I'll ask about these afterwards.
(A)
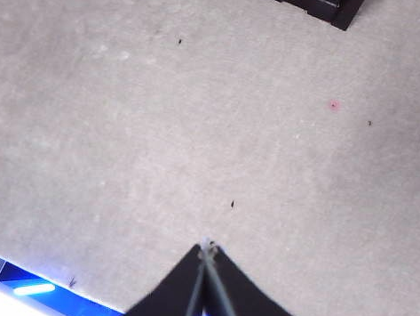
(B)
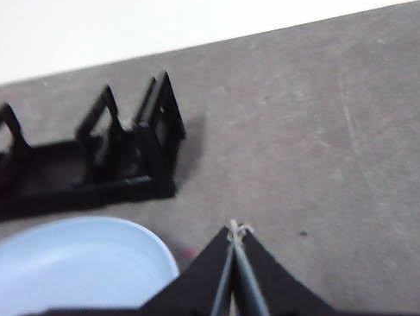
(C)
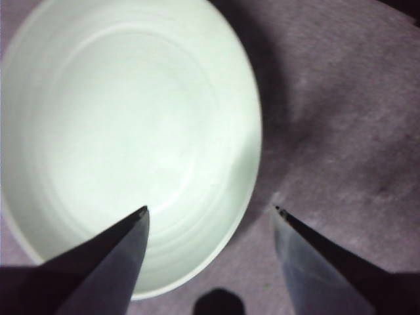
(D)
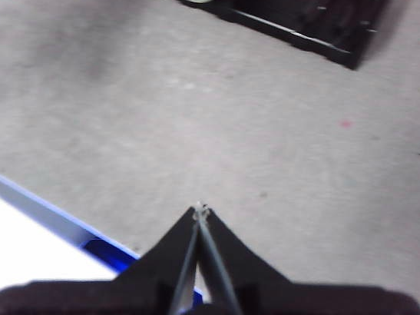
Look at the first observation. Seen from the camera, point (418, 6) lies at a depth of thirty-nine centimetres.
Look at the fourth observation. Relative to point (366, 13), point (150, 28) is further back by seven centimetres.
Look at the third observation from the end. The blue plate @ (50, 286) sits thirty centimetres from the camera.
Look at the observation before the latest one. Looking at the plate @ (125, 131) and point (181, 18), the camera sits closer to point (181, 18).
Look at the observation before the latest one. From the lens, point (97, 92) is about twenty-one centimetres away.
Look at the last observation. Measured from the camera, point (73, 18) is fifty-two centimetres away.
